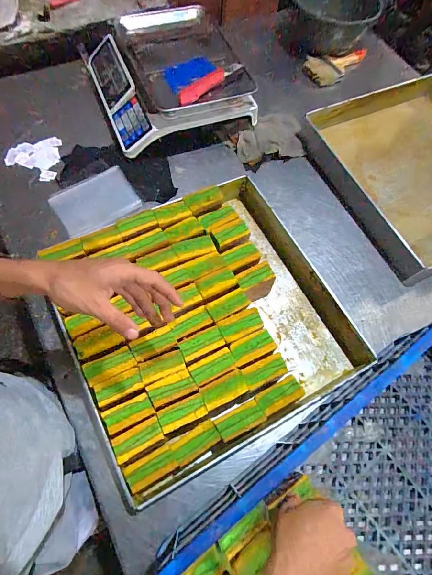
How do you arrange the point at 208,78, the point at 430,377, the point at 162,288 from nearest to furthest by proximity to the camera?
the point at 162,288 → the point at 430,377 → the point at 208,78

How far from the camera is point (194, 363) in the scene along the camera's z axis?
1.613 feet

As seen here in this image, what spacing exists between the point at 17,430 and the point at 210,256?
0.387 m

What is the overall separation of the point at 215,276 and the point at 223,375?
17.5cm

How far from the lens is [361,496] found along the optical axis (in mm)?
490

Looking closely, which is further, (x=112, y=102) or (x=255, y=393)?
(x=112, y=102)

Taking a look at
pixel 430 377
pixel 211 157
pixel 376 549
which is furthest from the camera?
pixel 211 157

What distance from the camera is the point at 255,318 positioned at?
0.533 metres

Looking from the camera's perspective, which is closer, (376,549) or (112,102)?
(376,549)

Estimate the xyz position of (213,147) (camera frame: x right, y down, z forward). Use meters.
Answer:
(-0.006, -0.342, 0.768)

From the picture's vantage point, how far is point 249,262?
58.0 cm

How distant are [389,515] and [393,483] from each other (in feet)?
0.153

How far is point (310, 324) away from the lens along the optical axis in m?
0.614

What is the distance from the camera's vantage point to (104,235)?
1.890 feet

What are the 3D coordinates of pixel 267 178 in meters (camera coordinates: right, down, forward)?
(0.124, -0.264, 0.761)

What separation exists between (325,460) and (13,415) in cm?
46.6

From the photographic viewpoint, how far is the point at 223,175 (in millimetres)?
781

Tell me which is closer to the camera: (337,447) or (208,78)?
(337,447)

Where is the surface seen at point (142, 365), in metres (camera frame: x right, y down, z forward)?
(-0.116, 0.124, 0.484)

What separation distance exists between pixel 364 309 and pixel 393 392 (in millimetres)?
164

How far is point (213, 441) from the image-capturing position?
1.479ft

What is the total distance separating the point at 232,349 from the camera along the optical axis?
510 millimetres

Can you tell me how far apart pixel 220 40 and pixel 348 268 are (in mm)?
651
